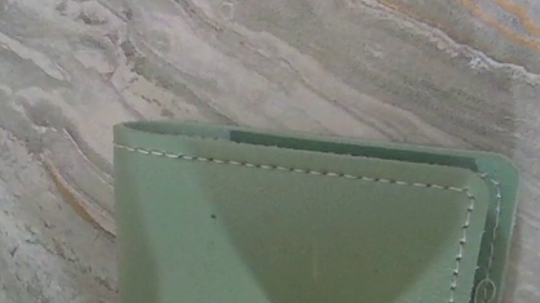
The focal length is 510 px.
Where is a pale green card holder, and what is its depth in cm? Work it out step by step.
Location: (277, 252)
Opposite edges: (121, 280), (503, 279)
Size in the image = √((503 − 121)² + (280 − 279)²) = 382 px
True size ≈ 7.6 cm
Distance from the camera = focal length × true size / size in the image = 510 × 7.6 / 382 = 10.1 cm
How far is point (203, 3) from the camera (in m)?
0.105
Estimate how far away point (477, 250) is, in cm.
8.8
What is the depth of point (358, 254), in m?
0.091
